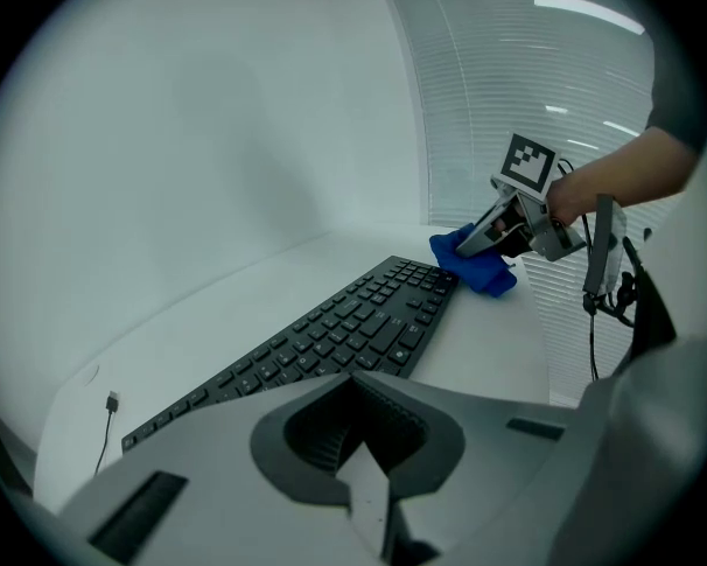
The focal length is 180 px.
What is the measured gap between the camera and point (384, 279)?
259 millimetres

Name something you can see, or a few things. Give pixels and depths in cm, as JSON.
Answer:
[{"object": "cloth", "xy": [474, 260], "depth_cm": 23.3}]

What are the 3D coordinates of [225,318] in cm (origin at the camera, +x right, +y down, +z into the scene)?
(-20.5, 5.6, 24.4)

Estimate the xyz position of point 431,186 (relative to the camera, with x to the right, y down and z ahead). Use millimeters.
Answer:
(289, -362, 580)

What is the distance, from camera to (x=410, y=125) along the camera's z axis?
0.475 metres

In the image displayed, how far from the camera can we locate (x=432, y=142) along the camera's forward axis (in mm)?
485

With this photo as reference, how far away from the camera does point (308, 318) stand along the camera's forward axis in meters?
0.195

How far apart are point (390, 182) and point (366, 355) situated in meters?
0.691

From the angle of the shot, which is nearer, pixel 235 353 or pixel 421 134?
pixel 235 353

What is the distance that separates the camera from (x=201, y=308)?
0.276 m

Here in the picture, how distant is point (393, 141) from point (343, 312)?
67.3 cm

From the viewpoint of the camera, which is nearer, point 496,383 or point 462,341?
point 496,383

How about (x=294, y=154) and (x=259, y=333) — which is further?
(x=294, y=154)

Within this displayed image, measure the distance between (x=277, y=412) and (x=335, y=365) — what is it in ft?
0.293

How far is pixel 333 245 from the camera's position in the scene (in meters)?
0.494

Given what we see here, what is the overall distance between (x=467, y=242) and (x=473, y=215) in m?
0.465

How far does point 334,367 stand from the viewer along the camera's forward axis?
5.51 inches

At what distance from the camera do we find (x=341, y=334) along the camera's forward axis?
171mm
